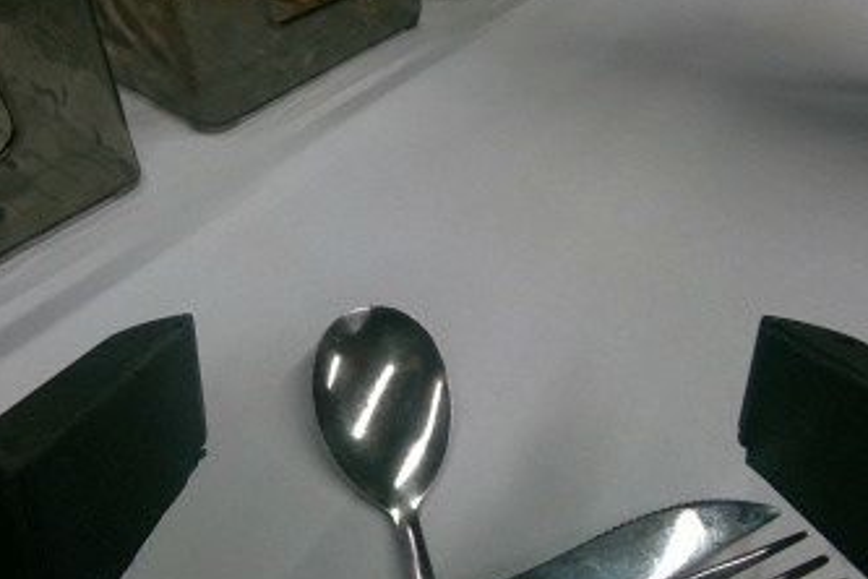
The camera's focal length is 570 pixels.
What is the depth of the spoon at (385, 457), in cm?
13.9
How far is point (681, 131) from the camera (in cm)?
26.6
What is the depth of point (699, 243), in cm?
21.4
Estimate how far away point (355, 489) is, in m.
0.136
